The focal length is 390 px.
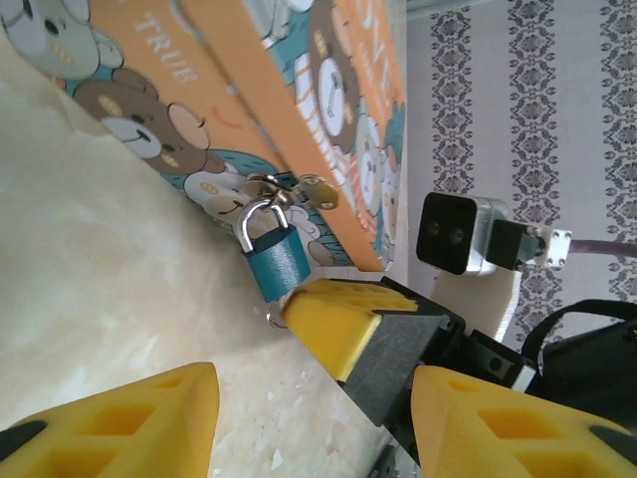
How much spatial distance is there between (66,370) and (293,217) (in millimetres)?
94

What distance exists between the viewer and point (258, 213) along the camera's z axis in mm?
157

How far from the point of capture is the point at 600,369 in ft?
0.652

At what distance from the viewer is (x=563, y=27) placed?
0.657m

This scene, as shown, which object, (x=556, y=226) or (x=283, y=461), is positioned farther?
(x=556, y=226)

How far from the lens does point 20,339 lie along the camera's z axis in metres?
0.108

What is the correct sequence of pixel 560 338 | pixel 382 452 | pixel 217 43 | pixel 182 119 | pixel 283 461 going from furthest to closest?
pixel 560 338, pixel 382 452, pixel 283 461, pixel 182 119, pixel 217 43

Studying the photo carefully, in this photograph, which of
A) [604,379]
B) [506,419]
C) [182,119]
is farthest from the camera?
[604,379]

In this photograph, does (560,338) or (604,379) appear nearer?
(604,379)

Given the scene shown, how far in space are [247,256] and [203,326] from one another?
0.167 feet

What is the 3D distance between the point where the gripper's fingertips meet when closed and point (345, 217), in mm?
73

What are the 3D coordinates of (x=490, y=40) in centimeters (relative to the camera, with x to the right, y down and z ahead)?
(32.4, -36.6, 70.3)

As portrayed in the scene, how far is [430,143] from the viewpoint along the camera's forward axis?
2.403ft

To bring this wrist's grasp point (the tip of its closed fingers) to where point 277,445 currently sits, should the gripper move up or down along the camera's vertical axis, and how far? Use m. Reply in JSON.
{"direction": "down", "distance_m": 0.091}

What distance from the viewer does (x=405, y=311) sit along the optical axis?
177mm

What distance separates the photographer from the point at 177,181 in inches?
6.18

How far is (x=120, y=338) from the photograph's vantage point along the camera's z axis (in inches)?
5.44

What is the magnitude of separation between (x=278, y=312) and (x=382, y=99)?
115 mm

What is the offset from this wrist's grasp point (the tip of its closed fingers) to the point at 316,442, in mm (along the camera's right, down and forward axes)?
(2, 118, 202)

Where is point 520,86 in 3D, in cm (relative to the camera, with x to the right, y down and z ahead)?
(36.4, -27.3, 67.9)

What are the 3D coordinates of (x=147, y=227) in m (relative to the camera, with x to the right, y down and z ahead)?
(-0.063, -0.006, 0.150)

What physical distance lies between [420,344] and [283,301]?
65 mm

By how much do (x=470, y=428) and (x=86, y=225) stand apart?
0.123 meters

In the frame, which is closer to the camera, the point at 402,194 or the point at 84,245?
the point at 84,245

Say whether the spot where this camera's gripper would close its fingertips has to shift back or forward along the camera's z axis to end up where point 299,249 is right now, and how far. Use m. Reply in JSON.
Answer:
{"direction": "forward", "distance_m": 0.069}

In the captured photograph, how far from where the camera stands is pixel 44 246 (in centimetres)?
11.4

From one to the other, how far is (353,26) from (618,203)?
0.657 m
